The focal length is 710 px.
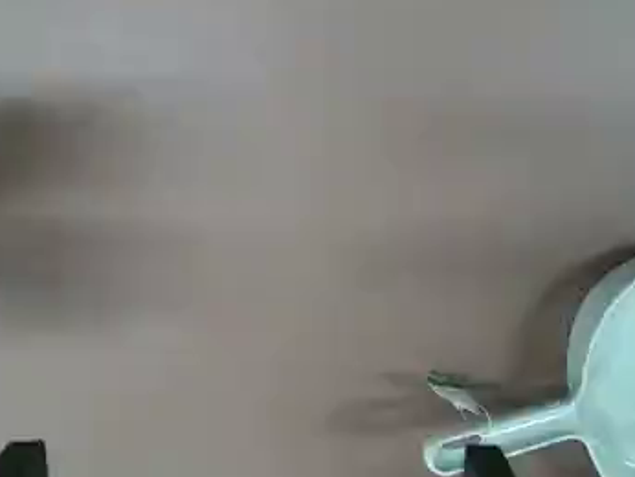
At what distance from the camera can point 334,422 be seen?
622 millimetres

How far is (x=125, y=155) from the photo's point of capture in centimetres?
57.4

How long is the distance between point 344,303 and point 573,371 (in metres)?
0.201

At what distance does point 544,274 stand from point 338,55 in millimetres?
246

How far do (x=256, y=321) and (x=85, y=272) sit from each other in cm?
15.0

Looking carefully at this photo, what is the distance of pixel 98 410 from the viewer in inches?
24.47

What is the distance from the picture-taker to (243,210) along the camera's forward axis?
0.582 metres

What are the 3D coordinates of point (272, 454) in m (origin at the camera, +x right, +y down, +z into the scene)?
(-0.040, 0.190, 0.629)

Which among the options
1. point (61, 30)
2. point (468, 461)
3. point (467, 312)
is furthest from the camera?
point (467, 312)

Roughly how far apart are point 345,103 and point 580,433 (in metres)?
0.334

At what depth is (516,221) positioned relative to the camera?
583 mm

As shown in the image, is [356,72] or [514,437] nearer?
[356,72]

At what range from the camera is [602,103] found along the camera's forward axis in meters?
0.562

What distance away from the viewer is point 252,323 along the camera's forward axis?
0.603 m

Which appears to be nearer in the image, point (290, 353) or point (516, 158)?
point (516, 158)

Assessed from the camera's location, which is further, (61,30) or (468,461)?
(61,30)

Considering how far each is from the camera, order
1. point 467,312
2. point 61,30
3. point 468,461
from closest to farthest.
point 468,461, point 61,30, point 467,312

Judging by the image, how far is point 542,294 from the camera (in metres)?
0.597

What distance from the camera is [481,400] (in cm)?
61.9

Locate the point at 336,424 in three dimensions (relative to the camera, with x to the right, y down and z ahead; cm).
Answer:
(1.6, 16.2, 62.2)

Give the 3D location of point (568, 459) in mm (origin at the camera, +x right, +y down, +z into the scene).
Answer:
(220, 194, 633)

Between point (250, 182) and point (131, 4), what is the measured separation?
16.7 cm

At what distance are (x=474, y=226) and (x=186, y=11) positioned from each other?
0.939 feet
